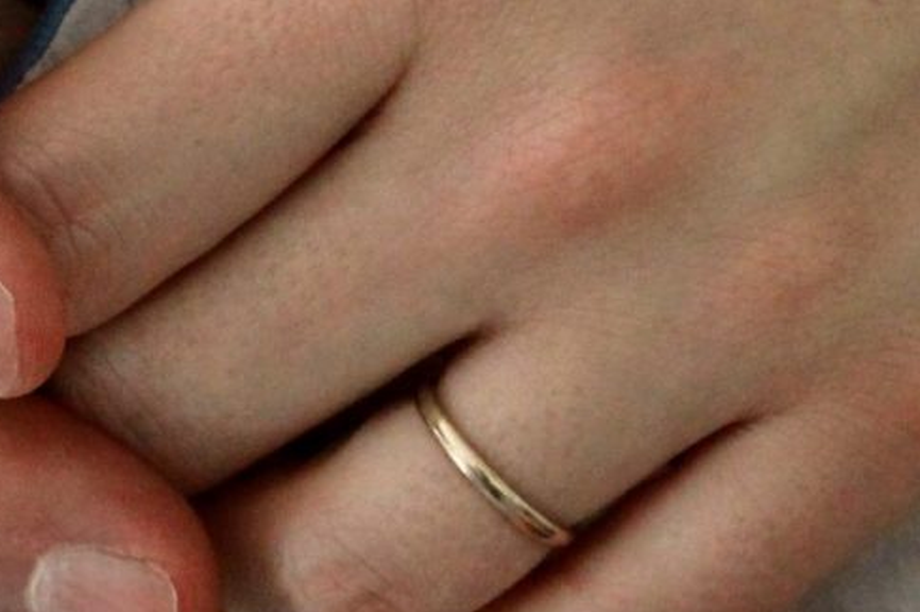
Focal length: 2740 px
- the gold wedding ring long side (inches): 0.7
